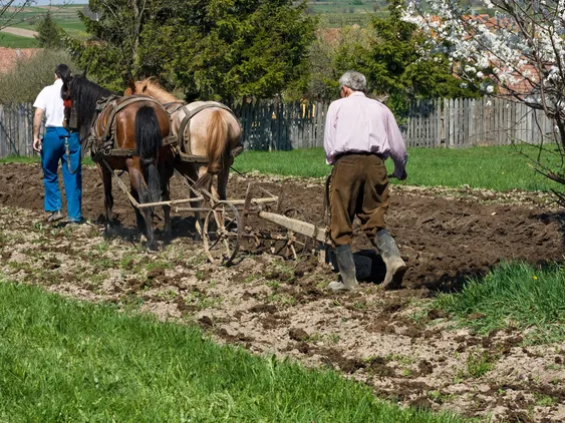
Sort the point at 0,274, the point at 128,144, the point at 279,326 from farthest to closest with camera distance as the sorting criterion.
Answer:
1. the point at 128,144
2. the point at 0,274
3. the point at 279,326

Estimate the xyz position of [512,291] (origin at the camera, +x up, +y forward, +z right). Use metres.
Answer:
(-0.57, 6.56, 1.65)

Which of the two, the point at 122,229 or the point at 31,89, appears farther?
the point at 31,89

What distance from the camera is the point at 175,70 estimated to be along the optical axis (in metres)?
31.1

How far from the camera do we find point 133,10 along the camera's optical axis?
29733 millimetres

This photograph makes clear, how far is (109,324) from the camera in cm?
669

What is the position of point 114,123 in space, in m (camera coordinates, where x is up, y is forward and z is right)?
(1.04, 10.90, -1.99)

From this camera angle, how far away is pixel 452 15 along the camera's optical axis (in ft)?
21.6

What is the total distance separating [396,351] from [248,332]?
130 centimetres

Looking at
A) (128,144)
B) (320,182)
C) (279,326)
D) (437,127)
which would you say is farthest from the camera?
(437,127)

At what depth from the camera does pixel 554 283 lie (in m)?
6.33

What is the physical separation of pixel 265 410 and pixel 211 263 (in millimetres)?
4976

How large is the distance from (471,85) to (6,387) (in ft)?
13.6

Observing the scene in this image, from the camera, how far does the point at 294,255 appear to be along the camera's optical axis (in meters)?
9.54

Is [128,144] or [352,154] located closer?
[352,154]

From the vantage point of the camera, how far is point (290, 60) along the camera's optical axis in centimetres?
3381

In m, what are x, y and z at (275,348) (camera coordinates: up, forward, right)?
(-0.97, 6.47, -0.05)

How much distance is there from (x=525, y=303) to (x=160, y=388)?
8.81 ft

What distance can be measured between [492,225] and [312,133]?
2252cm

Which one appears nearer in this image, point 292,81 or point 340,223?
point 340,223

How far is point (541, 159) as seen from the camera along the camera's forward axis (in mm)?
19826

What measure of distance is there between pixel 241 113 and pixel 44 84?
8.76m

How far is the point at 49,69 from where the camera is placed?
124 feet
